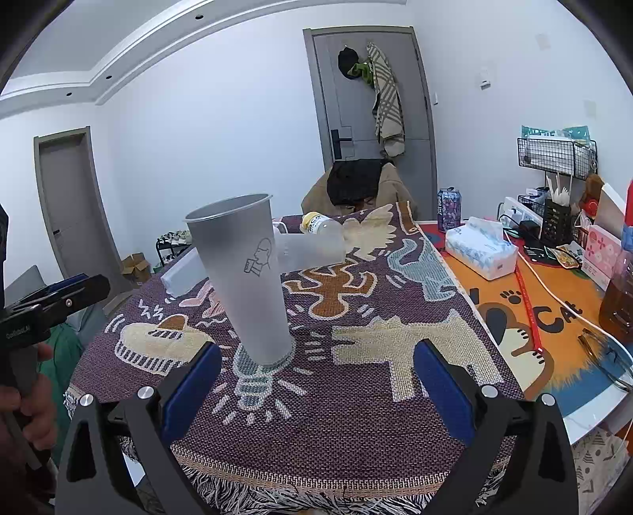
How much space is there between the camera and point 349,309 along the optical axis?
34.8 centimetres

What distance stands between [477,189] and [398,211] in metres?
0.88

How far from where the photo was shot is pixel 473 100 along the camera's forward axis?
84.6 cm

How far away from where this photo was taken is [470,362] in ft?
0.71

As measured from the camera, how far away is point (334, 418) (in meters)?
0.20

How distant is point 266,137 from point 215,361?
1942 millimetres

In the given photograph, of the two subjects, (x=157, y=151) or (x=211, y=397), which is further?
(x=157, y=151)

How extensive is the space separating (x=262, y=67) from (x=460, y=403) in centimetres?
216.2

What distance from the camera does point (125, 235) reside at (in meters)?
2.13

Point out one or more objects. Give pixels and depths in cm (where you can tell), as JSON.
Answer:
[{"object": "tissue box", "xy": [480, 253], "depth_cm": 35.6}, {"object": "orange mat", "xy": [554, 317]}]

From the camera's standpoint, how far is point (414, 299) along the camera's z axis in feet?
1.12

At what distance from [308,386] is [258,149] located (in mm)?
1889

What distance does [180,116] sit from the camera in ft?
5.11

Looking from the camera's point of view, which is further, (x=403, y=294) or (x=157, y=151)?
(x=157, y=151)

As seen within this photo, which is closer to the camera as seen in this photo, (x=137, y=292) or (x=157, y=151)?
(x=137, y=292)

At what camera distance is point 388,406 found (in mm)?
200

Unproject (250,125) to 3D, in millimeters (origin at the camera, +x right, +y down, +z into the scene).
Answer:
(-518, -1151, 1624)

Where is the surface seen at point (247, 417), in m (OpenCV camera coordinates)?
(-0.069, 0.148, 0.208)
